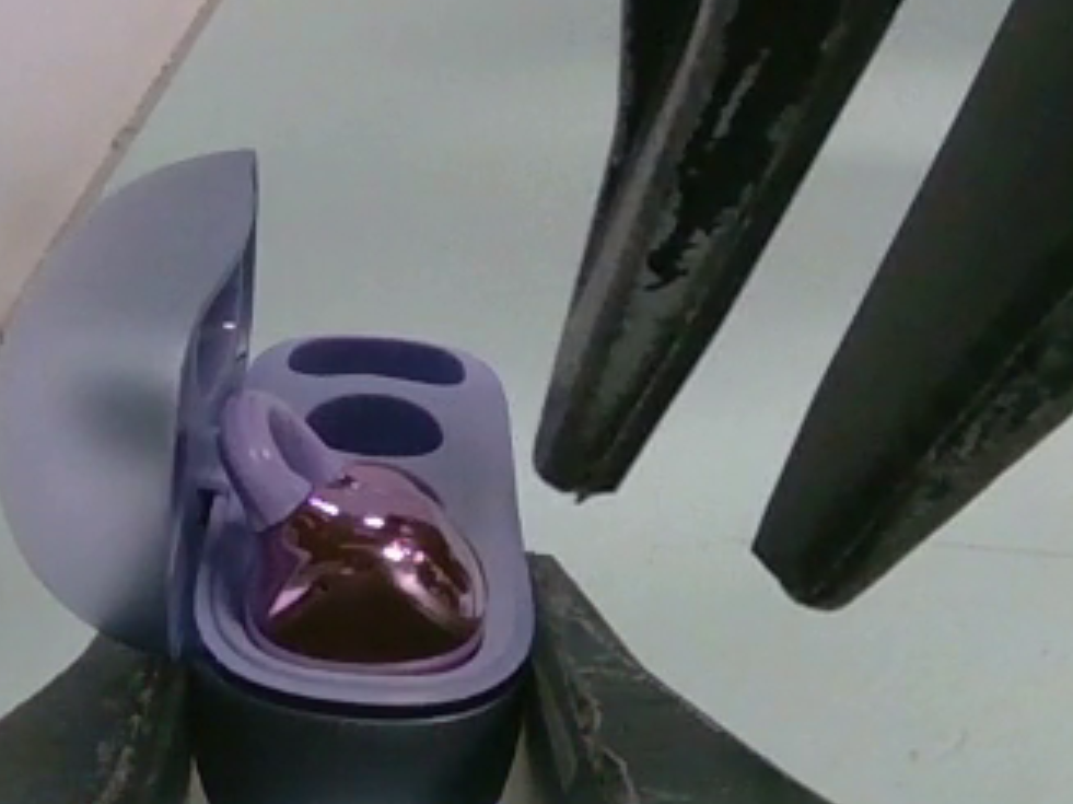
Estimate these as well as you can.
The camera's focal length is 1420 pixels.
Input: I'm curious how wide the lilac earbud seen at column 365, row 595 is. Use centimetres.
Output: Side to side, the width of the lilac earbud seen at column 365, row 595 is about 2.2 centimetres.
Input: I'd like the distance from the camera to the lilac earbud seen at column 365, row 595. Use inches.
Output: The lilac earbud seen at column 365, row 595 appears at a camera distance of 4.4 inches.
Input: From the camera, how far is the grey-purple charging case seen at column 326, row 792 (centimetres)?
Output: The grey-purple charging case seen at column 326, row 792 is at a depth of 8.5 centimetres.
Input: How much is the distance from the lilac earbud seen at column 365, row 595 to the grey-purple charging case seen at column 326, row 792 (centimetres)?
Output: Measured in 3D, the distance from the lilac earbud seen at column 365, row 595 to the grey-purple charging case seen at column 326, row 792 is 2.8 centimetres.
